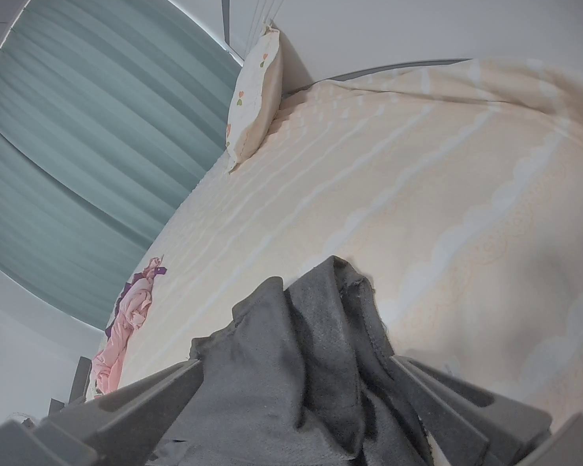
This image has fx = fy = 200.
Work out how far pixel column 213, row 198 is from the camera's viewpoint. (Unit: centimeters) Its depth is about 57.6 centimeters.
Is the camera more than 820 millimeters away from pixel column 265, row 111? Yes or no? no
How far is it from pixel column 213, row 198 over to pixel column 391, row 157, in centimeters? Around 50.4 centimeters, point to point.
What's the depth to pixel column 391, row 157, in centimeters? It's roughly 19.2 centimeters from the lens.
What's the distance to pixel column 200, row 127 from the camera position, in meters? It's about 1.345 meters away.
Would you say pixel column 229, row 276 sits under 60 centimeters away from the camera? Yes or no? yes
